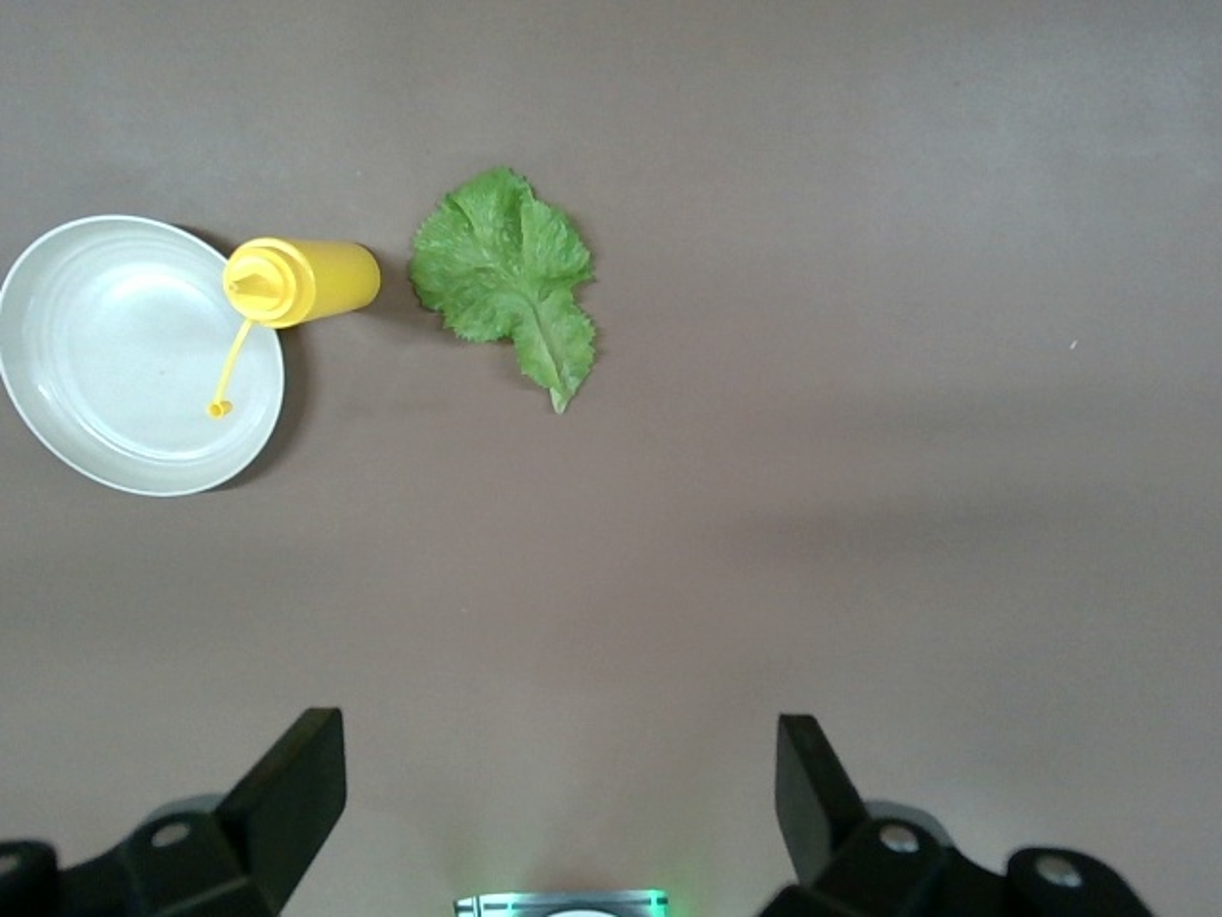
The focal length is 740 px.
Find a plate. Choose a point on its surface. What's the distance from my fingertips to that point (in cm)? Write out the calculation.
Where the fingertips would meet: at (567, 730), depth ≈ 16.4 cm
Plate: at (121, 323), depth ≈ 52.8 cm
Forward = object depth − fingertip depth = 52.8 − 16.4 = 36.4 cm
Right of the fingertips ≈ -34.6 cm
Down from the fingertips ≈ -15.9 cm
Straight-line distance = √(forward² + right² + down²) = √(36.4² + (-34.6)² + (-15.9)²) = 52.7 cm
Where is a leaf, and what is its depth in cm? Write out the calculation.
Pixel: (499, 266)
Edges: (434, 212), (592, 335)
Apparent size = √((592 − 434)² + (335 − 212)²) = 200 px
Actual size ≈ 13.9 cm
Depth = focal length × actual size ÷ apparent size = 740 × 13.9 ÷ 200 = 51.4 cm
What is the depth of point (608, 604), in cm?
59.9
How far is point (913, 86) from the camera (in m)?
0.50
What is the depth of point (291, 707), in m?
0.62
